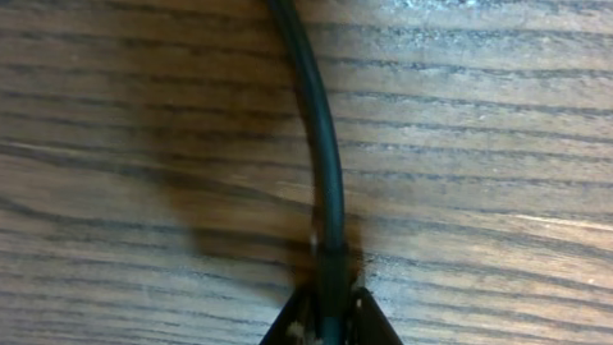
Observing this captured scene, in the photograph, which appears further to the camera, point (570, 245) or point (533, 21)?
point (570, 245)

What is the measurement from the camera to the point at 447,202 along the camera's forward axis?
0.283ft

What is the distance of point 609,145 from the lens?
0.266ft

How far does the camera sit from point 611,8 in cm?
7.0

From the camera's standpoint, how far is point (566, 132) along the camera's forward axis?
0.08 metres

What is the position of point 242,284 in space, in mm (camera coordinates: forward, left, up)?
(94, 14, -25)

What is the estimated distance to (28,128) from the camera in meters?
0.08

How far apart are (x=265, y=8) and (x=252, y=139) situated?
0.078 ft

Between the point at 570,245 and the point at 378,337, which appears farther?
the point at 570,245

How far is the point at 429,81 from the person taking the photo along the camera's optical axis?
0.248 feet

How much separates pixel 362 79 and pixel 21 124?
0.06 m

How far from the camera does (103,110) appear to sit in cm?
7.7

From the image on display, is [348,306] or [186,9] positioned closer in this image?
[186,9]

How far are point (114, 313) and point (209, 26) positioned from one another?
0.222 feet

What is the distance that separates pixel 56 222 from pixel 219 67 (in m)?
0.05

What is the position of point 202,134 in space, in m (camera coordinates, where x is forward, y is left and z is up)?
(0.079, 0.019, 0.007)

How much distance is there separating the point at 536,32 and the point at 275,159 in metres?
0.05

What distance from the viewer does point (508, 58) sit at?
7.4 cm

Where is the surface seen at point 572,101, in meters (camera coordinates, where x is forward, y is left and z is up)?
(0.077, -0.052, 0.014)

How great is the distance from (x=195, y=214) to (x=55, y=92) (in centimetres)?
3.3

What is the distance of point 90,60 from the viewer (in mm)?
74
